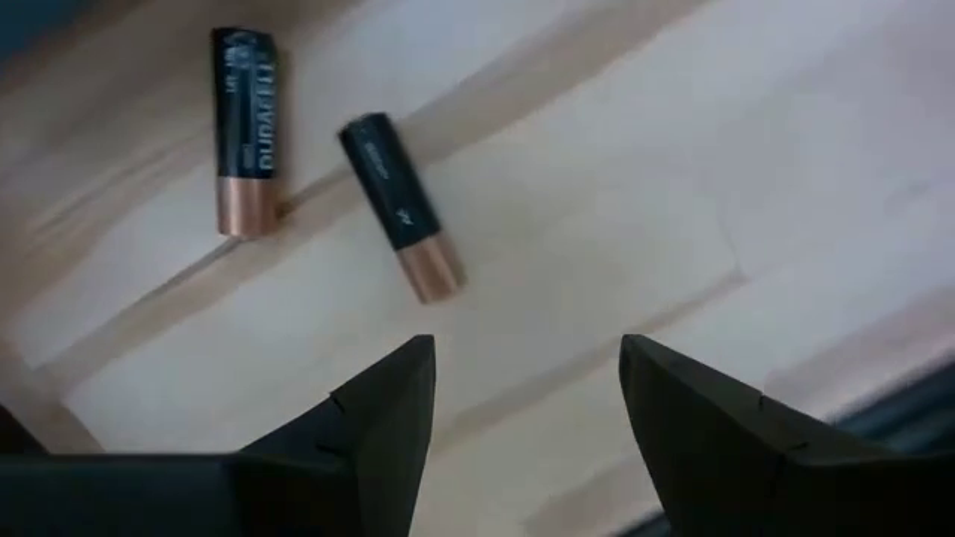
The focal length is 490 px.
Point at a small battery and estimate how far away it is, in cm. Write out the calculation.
Position in the image: (243, 46)
Opposite edges: (244, 28), (246, 237)
Apparent size = √((246 - 244)² + (237 - 28)²) = 209 px
Actual size ≈ 5.3 cm
Distance = focal length · actual size / apparent size = 490 · 5.3 / 209 = 12.4 cm
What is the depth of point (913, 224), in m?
0.14
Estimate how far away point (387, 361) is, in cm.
8.9
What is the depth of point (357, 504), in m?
0.06
